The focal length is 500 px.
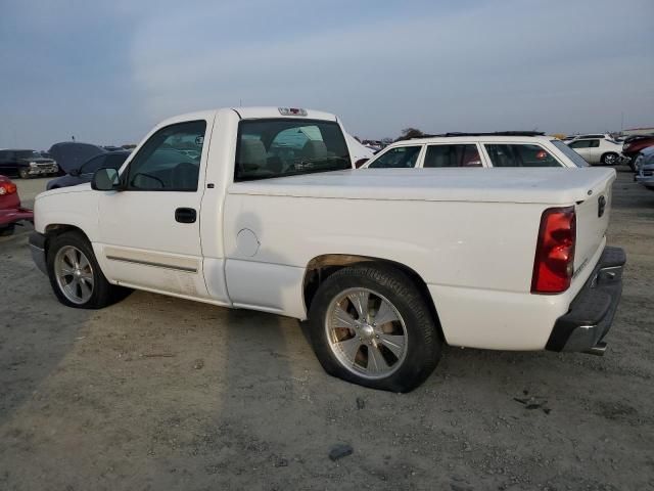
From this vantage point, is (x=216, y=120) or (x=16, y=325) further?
(x=16, y=325)

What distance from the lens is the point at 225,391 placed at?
3.27 meters

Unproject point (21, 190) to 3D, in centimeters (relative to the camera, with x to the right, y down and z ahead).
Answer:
(-1198, -215, 1947)

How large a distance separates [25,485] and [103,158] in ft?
35.3

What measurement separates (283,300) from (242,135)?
128 cm

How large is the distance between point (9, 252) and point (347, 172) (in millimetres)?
6362

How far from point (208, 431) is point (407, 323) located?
1.30 m

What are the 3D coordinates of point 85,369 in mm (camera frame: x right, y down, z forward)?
(-1762, 905, 3613)

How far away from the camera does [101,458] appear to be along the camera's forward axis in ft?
8.55

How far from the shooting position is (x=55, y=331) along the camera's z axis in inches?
170

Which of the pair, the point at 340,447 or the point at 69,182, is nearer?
the point at 340,447

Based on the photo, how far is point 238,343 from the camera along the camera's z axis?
3.99 metres

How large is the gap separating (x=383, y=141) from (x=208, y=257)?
38.7 meters

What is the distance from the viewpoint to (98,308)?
483 centimetres

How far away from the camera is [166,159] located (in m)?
4.00

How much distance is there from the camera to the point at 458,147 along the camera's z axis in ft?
25.1

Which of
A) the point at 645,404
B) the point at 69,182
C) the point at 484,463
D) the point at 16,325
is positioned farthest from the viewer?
the point at 69,182

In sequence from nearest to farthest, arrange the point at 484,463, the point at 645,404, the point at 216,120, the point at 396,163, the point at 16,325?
the point at 484,463 → the point at 645,404 → the point at 216,120 → the point at 16,325 → the point at 396,163

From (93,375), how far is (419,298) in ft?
7.77

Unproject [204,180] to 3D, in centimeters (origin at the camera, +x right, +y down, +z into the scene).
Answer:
(-89, -47, 360)

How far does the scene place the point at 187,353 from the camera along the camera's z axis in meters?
3.85

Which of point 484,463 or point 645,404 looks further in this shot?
point 645,404

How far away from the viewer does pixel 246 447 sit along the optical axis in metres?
2.68
